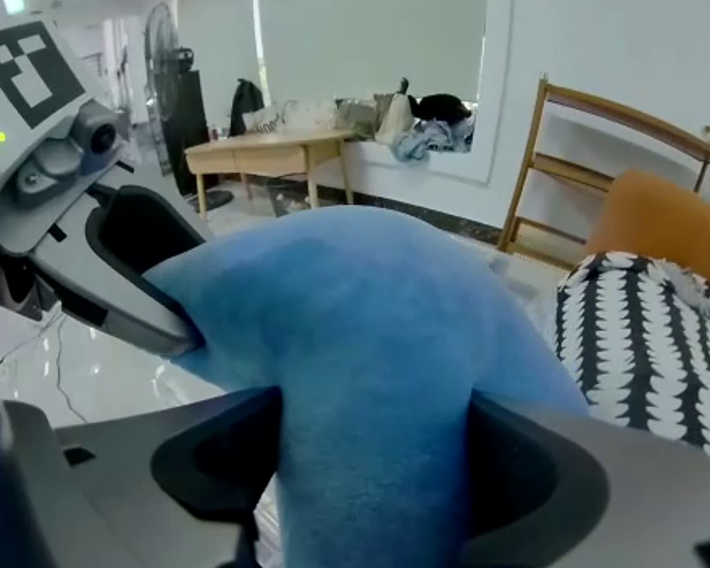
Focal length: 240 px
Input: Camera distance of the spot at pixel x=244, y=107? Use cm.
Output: 155
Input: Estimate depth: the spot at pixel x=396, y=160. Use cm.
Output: 115
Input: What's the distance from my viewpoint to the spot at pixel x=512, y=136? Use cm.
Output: 78
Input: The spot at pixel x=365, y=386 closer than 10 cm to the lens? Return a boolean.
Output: True
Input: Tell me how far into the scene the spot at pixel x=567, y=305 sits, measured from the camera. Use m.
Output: 0.32
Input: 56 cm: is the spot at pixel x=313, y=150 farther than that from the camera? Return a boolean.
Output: True
